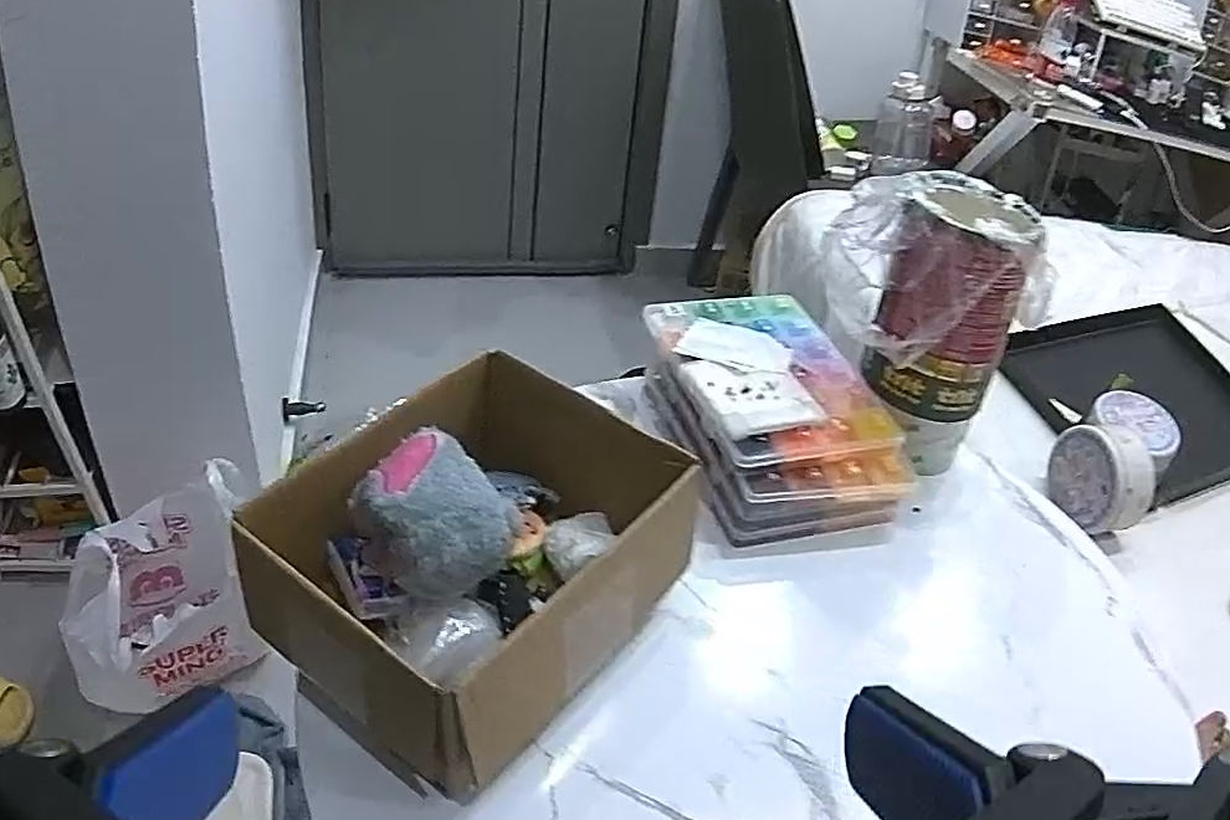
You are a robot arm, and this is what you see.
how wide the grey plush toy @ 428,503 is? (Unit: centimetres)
7.7 cm
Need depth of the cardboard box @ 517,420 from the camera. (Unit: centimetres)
57.1 cm
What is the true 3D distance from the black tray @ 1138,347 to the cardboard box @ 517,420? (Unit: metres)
1.203 m
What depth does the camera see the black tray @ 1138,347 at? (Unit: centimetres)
125.7 cm
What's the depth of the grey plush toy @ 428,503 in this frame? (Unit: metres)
0.440 m
